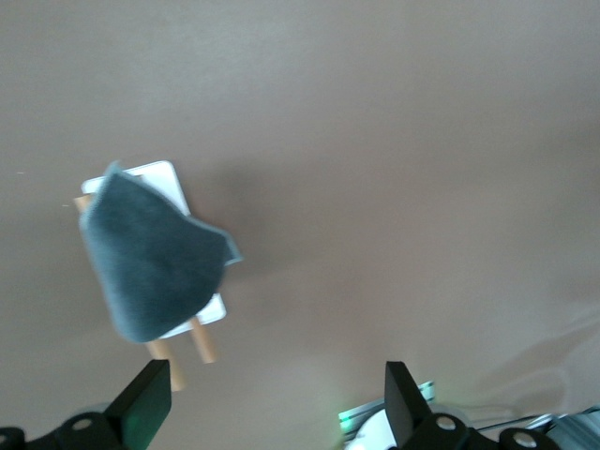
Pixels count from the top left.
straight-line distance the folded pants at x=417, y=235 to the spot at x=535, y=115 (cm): Not in the image.
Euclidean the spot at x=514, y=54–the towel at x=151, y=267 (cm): 59.1
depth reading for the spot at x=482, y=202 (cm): 61.2
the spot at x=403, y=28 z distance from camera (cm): 49.1
